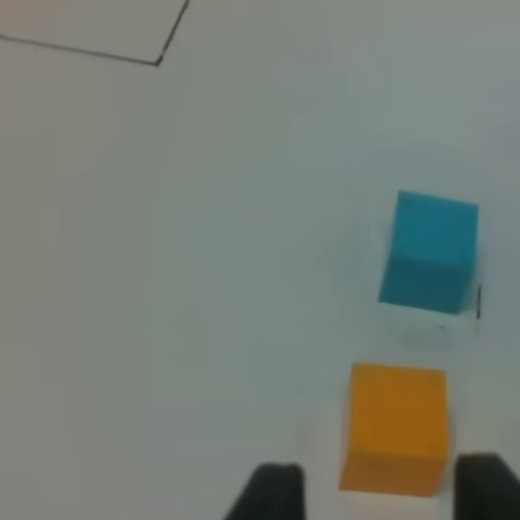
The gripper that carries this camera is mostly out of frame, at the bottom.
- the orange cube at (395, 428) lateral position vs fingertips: 25 millimeters right
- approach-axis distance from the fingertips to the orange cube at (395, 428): 200 millimeters
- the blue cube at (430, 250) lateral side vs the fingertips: Right
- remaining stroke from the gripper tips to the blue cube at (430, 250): 285 millimeters
